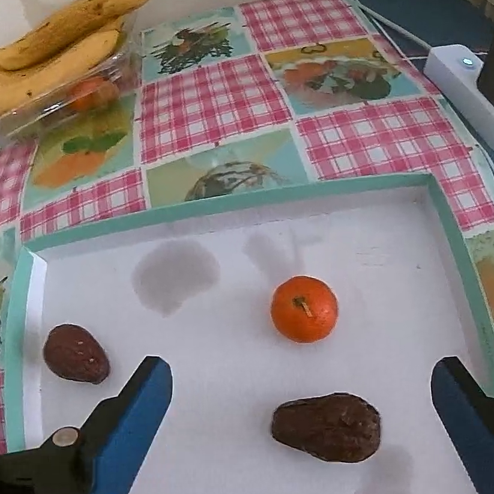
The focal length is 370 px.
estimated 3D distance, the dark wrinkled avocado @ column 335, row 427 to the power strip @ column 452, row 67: 306 mm
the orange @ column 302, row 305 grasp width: 36 mm
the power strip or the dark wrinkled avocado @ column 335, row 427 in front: The dark wrinkled avocado
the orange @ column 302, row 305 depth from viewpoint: 191 mm
